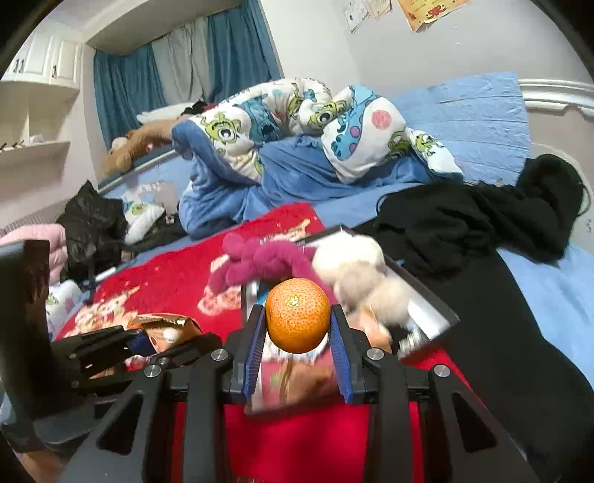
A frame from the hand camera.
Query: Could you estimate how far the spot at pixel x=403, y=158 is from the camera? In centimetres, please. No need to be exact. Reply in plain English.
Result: The image puts the spot at pixel x=403, y=158 at a depth of 79cm.
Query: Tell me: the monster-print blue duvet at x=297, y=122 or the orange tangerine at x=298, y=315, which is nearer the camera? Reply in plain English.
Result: For the monster-print blue duvet at x=297, y=122 versus the orange tangerine at x=298, y=315, closer to the camera is the orange tangerine.
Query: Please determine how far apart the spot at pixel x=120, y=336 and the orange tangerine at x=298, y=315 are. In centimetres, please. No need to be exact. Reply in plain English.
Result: Going straight from the spot at pixel x=120, y=336 to the orange tangerine at x=298, y=315 covers 14cm.
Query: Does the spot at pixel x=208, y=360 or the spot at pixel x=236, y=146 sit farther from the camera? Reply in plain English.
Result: Looking at the spot at pixel x=208, y=360 and the spot at pixel x=236, y=146, the one further back is the spot at pixel x=236, y=146.
